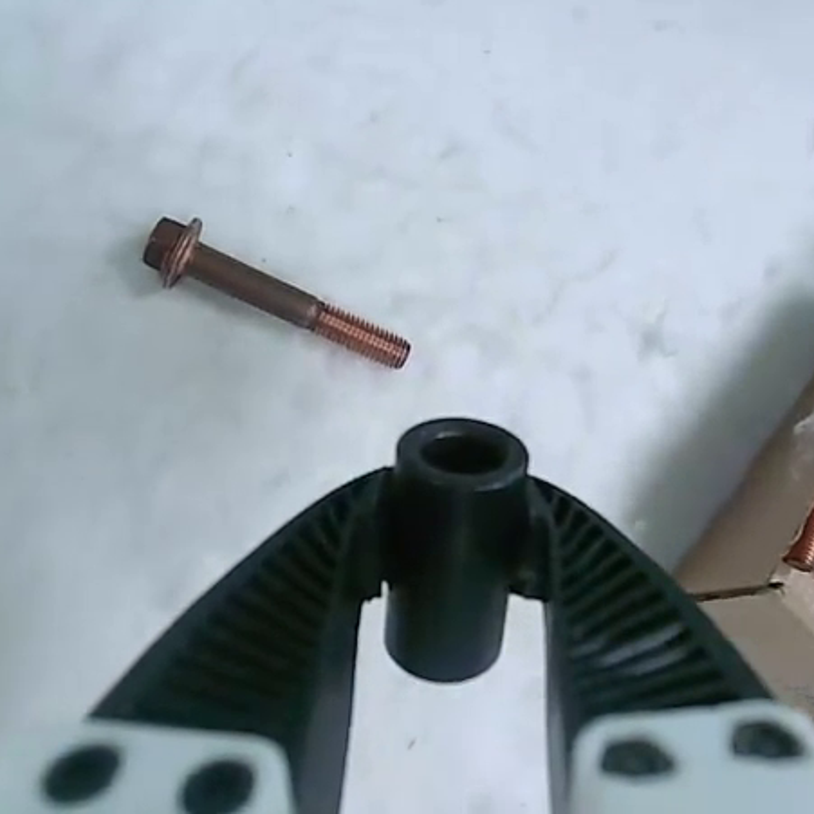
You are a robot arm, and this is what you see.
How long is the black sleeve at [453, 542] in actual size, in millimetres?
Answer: 41
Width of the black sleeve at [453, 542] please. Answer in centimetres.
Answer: 2.1
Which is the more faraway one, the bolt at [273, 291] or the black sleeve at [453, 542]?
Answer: bolt
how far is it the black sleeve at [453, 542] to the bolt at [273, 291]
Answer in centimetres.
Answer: 12.2
